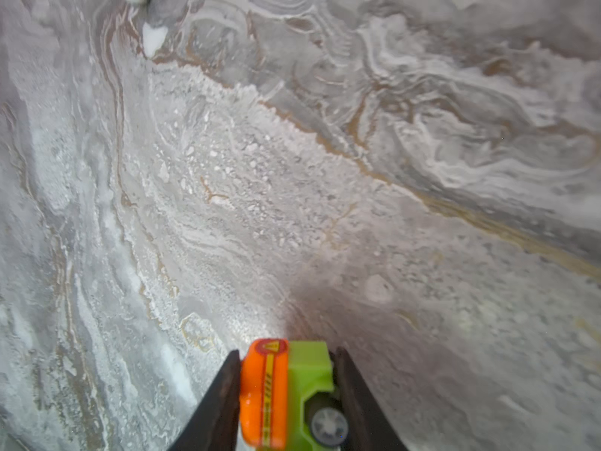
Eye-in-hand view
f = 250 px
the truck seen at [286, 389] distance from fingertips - 1.5 centimeters
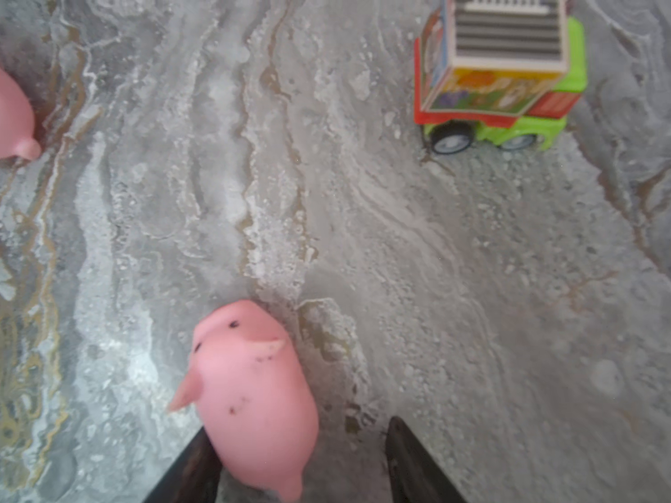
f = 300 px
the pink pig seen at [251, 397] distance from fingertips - 3.0 centimeters
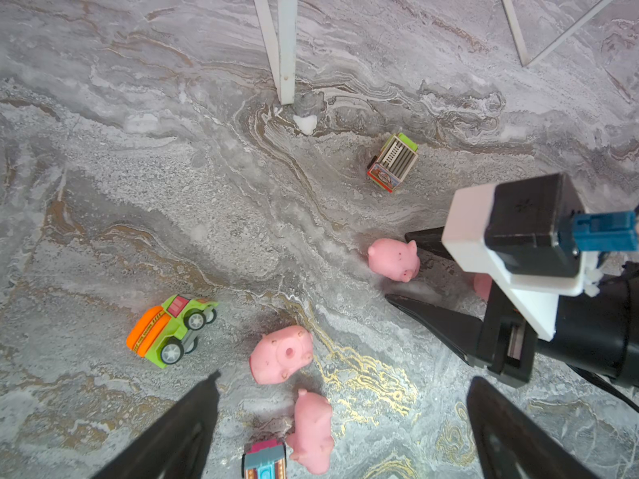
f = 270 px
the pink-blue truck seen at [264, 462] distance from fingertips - 12.6 centimeters
